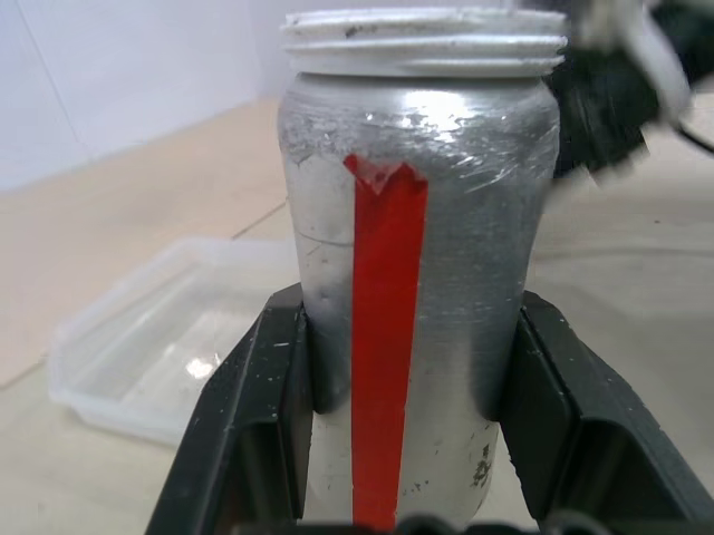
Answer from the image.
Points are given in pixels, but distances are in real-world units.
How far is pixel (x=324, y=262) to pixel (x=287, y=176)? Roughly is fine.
15 millimeters

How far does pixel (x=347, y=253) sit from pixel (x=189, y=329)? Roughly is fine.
219 millimeters

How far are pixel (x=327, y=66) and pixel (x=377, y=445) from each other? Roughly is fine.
63 millimeters

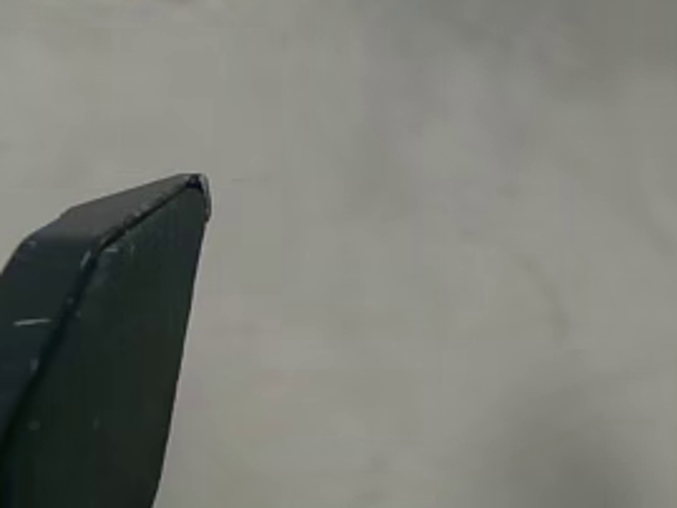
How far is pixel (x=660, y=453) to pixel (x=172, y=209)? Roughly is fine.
112 millimeters

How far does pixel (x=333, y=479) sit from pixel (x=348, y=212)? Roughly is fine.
61 millimeters

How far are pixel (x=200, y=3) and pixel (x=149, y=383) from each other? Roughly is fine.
188 millimeters

